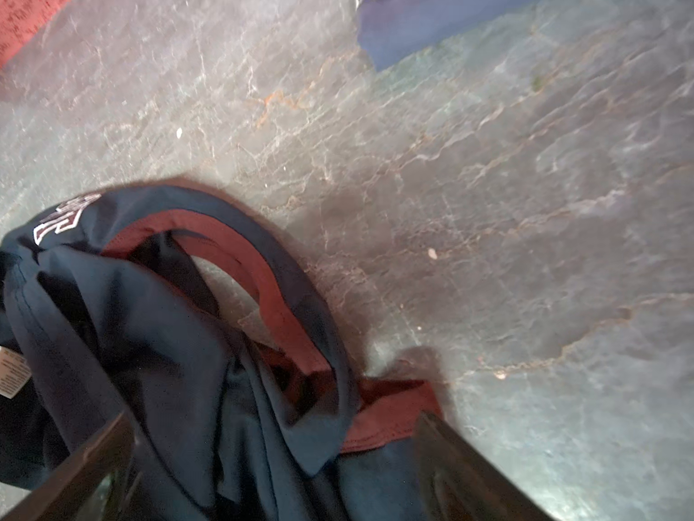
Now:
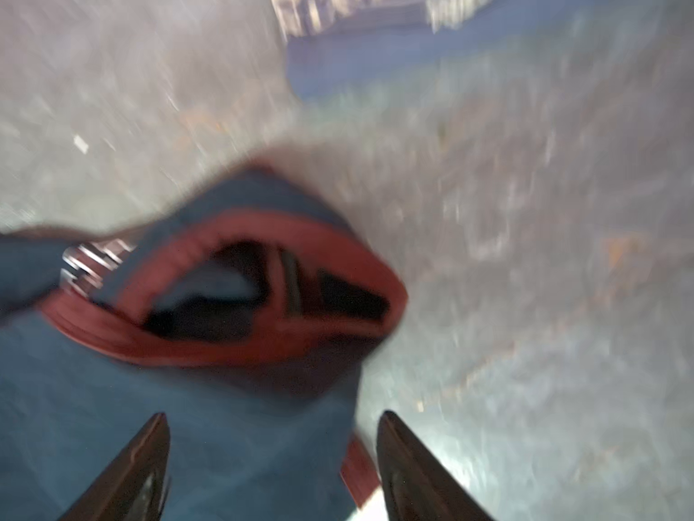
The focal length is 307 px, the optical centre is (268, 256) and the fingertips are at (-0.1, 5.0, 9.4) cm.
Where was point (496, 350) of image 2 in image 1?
[603, 319]
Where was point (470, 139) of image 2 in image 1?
[574, 83]
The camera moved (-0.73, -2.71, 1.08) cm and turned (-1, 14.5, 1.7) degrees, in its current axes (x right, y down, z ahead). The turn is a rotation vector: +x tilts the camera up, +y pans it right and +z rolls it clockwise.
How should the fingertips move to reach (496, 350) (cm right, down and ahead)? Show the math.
Same point in image 1: (603, 319)
Lens distortion: small
Corrected for the turn = (603, 319) rotated by (1, -14.5, -1.7) degrees = (468, 295)
Parallax in y = 295 - 350 = -55 px
Pixels from centre = 295 - 256 = 39 px
Depth = (focal length * move down - pixels from centre * move ahead) / parallax = (307 * (-2.71) - 39 * 1.08) / (-55) = (-831.97 - 42.12) / (-55) = -874.09 / (-55) = 15.9 cm
Right of the camera ≈ 11.8 cm
Down from the camera ≈ 4.6 cm
Offset = (right, down, depth) - fingertips = (11.8, 4.6, 15.9) - (-0.1, 5.0, 9.4) = (11.9, -0.4, 6.5) cm
Between the fingers? no
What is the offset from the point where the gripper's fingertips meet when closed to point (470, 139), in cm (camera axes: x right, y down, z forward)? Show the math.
Same point in image 1: (574, 83)
Lens distortion: small
Corrected for the turn = (574, 83) rotated by (1, -14.5, -1.7) degrees = (446, 101)
Parallax in y = 101 - 139 = -38 px
Pixels from centre = 101 - 256 = -155 px
Depth = (focal length * move down - pixels from centre * move ahead) / parallax = (307 * (-2.71) - (-155) * 1.08) / (-38) = (-831.97 - (-167.4)) / (-38) = -664.57 / (-38) = 17.5 cm
Right of the camera ≈ 11.6 cm
Down from the camera ≈ -6.2 cm
Offset = (right, down, depth) - fingertips = (11.6, -6.2, 17.5) - (-0.1, 5.0, 9.4) = (11.7, -11.2, 8.1) cm
Between the fingers? no
